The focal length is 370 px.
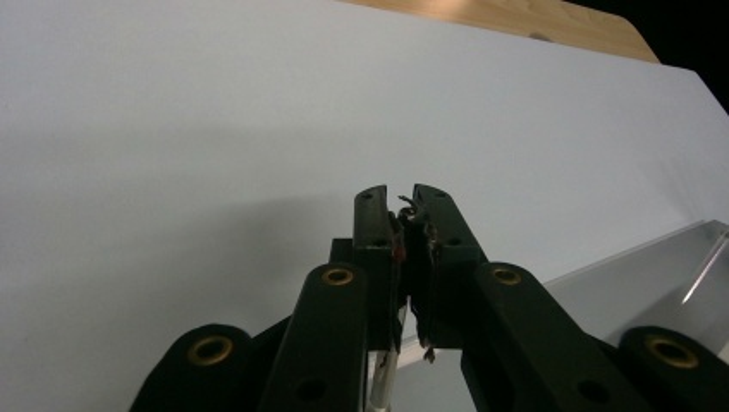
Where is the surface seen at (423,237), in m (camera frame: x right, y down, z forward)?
(0.014, 0.008, 0.090)

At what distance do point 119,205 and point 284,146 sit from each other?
0.201 ft

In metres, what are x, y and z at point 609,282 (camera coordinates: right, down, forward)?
(0.135, 0.042, 0.205)

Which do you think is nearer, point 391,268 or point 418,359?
point 391,268

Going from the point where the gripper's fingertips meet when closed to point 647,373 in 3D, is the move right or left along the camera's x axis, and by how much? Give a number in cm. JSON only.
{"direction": "right", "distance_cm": 3.1}

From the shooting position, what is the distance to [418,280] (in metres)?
0.09

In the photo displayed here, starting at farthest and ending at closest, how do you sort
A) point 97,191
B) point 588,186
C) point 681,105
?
point 681,105
point 588,186
point 97,191

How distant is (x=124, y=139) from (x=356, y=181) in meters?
0.09

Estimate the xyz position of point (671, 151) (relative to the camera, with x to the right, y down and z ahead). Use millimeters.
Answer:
(265, -47, 320)

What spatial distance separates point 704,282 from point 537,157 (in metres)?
0.15

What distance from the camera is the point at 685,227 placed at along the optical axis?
0.27m

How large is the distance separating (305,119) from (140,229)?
0.256 feet

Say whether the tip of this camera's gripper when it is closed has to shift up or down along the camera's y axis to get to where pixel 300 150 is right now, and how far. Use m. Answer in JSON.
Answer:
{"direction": "up", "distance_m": 0.031}

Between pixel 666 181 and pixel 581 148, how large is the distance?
97mm

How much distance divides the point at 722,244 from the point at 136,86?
0.40 m

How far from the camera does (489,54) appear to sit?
255mm

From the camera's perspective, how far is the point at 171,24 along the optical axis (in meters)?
0.15

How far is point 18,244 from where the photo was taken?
0.10 metres

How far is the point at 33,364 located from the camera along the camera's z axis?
92 millimetres

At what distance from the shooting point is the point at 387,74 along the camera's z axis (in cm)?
19.8

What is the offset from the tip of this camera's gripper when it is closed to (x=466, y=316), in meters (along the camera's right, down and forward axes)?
(0.012, 0.016, -0.034)

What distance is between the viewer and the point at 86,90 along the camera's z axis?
0.13m

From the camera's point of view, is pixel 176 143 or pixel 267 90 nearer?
pixel 176 143

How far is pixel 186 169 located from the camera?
130 mm

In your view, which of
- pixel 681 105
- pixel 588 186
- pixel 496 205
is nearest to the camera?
pixel 496 205

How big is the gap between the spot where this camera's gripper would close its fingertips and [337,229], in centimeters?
3.8

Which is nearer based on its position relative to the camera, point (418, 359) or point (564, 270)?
point (418, 359)
